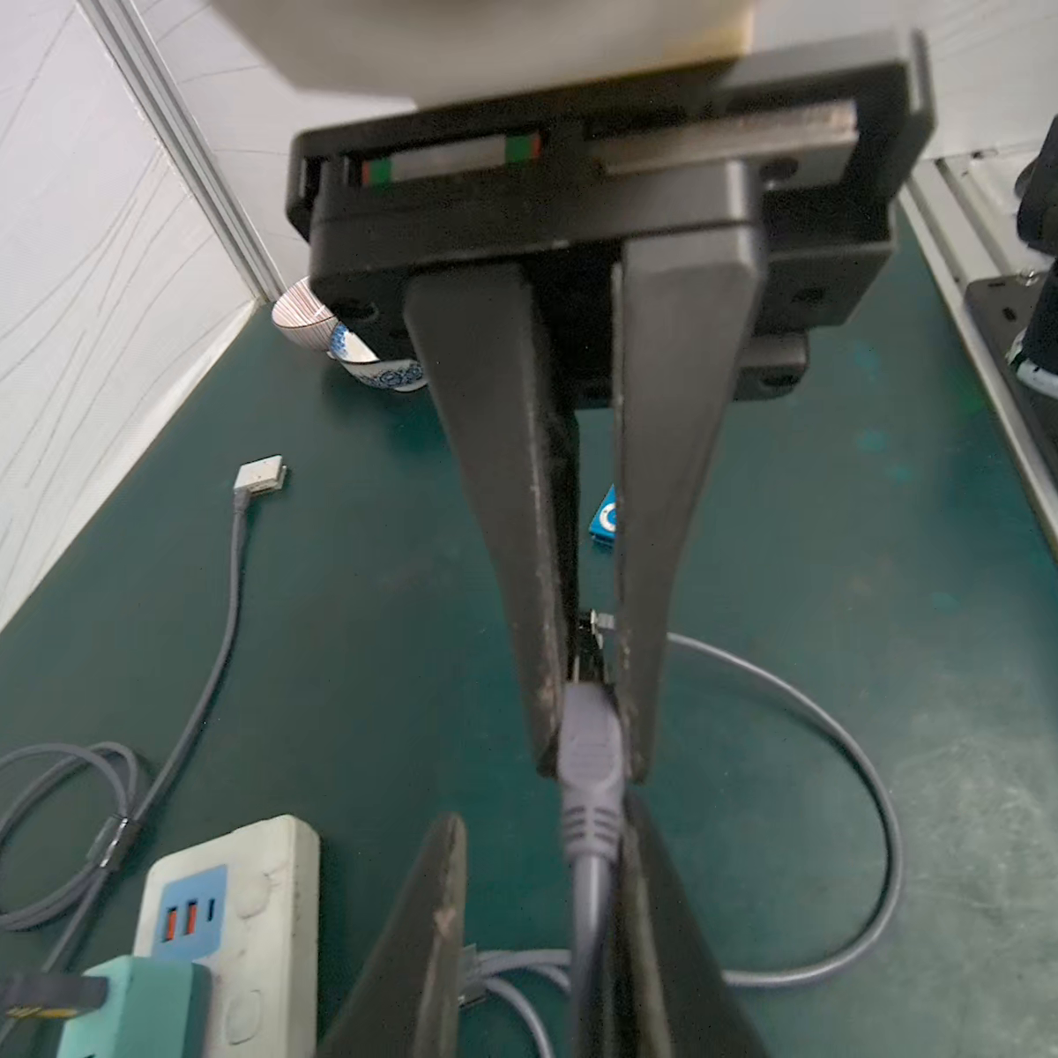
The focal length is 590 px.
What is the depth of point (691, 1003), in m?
0.060
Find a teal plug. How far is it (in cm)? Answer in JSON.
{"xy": [148, 1023], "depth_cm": 21.4}
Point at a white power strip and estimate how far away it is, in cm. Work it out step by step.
Position in the image: (231, 894)
Edge pixels: (136, 934), (317, 937)
Size in pixels = √((317 - 136)² + (937 - 934)²) = 181 px
Physical size ≈ 8.4 cm
Distance from the camera = focal length × physical size / size in pixels = 590 × 8.4 / 181 = 27.4 cm
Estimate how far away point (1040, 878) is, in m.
0.226
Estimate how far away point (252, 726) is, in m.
0.363
